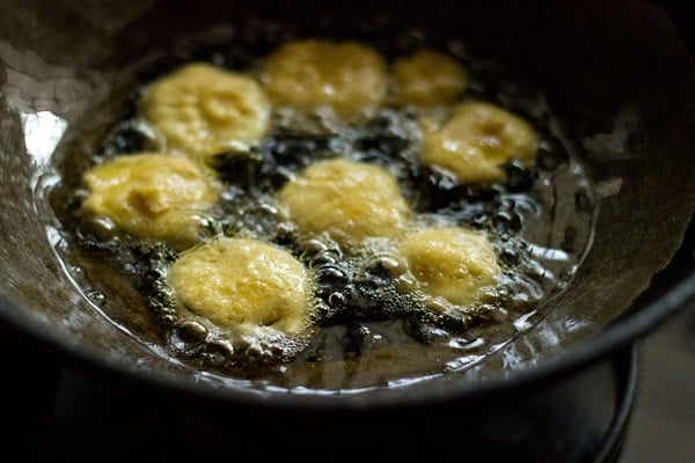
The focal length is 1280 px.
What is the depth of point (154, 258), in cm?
48.7
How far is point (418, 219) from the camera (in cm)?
50.5
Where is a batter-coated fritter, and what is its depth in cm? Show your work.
Location: (244, 285)
Edge pixels: (170, 269), (311, 301)
Apparent size = √((311 − 170)² + (301 − 269)²) = 145 px
True size ≈ 5.3 cm
Distance from the camera = focal length × true size ÷ apparent size = 1280 × 5.3 ÷ 145 = 46.8 cm
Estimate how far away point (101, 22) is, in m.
0.556
